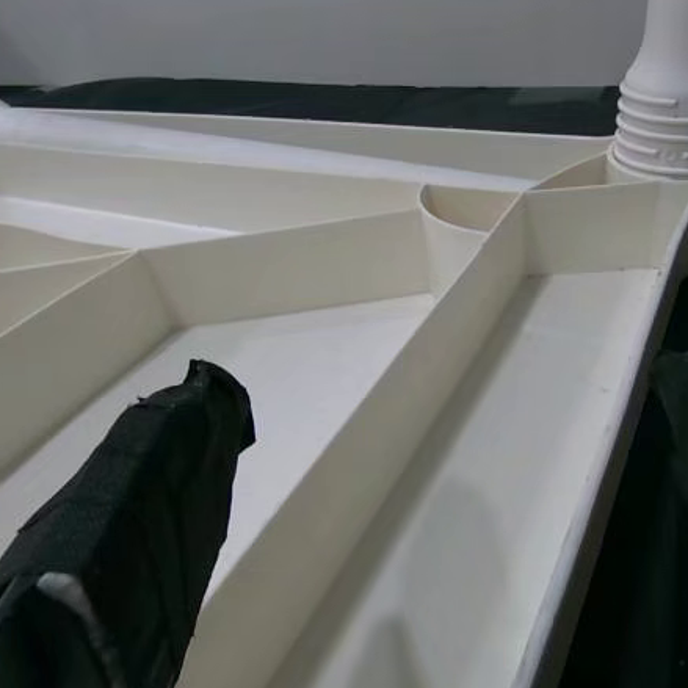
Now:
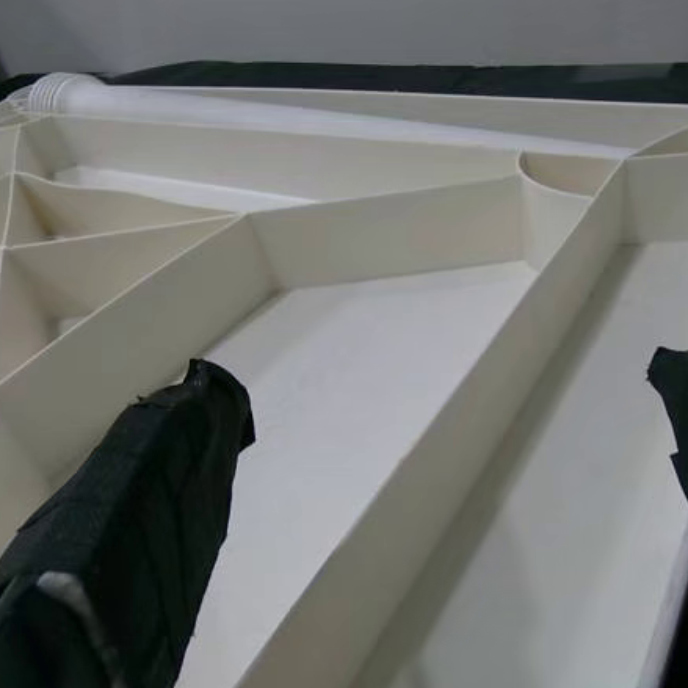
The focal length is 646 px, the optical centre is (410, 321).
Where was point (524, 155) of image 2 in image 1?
[426, 189]
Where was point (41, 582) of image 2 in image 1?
on the gripper
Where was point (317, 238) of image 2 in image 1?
[216, 274]
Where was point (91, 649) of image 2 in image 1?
on the gripper
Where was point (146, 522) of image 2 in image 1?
on the gripper
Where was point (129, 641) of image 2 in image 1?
on the gripper
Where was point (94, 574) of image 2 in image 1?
on the gripper
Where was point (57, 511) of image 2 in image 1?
on the gripper
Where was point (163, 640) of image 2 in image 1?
on the gripper
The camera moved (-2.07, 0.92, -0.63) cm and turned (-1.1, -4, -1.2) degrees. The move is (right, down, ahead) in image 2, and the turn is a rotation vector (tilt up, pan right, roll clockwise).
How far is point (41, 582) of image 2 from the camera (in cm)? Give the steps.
In image 1: it moves with the camera, so can't triangulate
Estimated depth ≈ 5.7 cm
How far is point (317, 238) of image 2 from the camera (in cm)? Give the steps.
In image 1: (216, 274)
Lens distortion: small
Without the rotation = (216, 274) rotated by (1.1, 4, 1.2) degrees = (265, 259)
Disparity in x = 265 − 317 = -52 px
Pixels from centre = 265 − 410 = -145 px
Depth = (focal length × move right − pixels from centre × move ahead) ÷ disparity = (646 × (-2.07) − (-145) × (-0.63)) ÷ (-52) = (-1337.22 − 91.35) ÷ (-52) = -1428.57 ÷ (-52) = 27.5 cm
